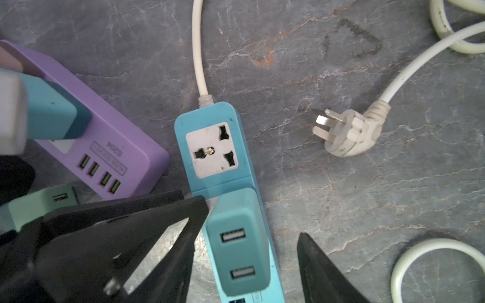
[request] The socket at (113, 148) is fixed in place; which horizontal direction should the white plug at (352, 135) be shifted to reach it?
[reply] left
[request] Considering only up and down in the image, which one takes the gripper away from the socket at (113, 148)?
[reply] down
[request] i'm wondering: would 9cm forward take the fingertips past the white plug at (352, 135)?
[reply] yep
